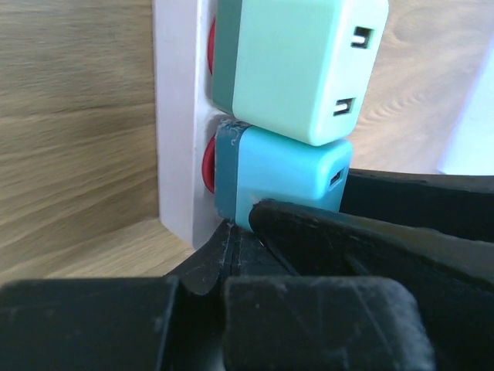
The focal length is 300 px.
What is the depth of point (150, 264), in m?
0.153
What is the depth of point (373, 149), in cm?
29.5
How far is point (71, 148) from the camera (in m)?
0.102
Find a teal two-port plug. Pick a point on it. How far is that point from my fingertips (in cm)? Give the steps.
Where the fingertips would meet: pixel (237, 222), depth ≈ 14.9 cm
Teal two-port plug: pixel (261, 164), depth ≈ 9.7 cm
Forward = object depth - fingertip depth = 9.7 - 14.9 = -5.2 cm
Right of the fingertips ≈ 1.0 cm
Down from the fingertips ≈ -2.4 cm
Straight-line distance = sqrt(forward^2 + right^2 + down^2) = sqrt((-5.2)^2 + 1.0^2 + (-2.4)^2) = 5.8 cm
